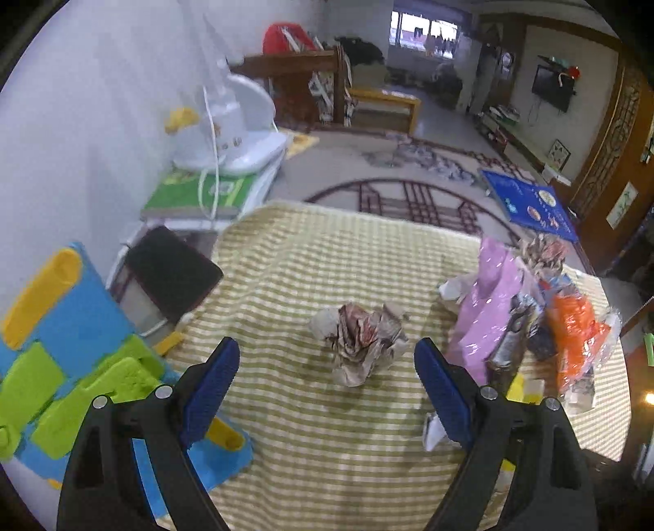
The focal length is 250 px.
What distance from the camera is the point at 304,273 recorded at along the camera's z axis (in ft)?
0.88

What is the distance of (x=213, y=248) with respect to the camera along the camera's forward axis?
0.28m

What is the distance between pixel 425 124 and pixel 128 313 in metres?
3.44

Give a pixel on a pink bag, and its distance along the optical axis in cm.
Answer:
(487,302), 16.2 cm

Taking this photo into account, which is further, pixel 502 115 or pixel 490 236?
pixel 502 115

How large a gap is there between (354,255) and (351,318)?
0.380 feet

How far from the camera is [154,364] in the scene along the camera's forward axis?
11.0 cm

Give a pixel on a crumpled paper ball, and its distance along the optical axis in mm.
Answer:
(360, 341), 181 mm

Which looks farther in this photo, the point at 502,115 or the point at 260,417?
the point at 502,115

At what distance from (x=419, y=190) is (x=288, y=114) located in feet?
1.77

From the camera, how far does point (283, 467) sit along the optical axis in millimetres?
157

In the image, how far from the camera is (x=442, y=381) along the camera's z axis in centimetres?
7.9

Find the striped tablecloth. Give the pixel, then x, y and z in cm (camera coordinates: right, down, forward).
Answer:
(327, 449), at (0.0, 14.3, 17.0)

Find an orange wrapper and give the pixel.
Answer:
(572, 327)

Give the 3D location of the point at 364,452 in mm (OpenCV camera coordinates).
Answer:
(31, 147, 170)

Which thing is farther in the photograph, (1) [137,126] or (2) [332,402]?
(1) [137,126]

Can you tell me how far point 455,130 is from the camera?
2.67m

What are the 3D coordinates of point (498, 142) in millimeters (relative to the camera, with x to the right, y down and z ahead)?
(2236, -1744, 2377)

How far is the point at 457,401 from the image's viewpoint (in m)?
0.07

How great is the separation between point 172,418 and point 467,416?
92 millimetres

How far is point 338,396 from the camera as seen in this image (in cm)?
19.8
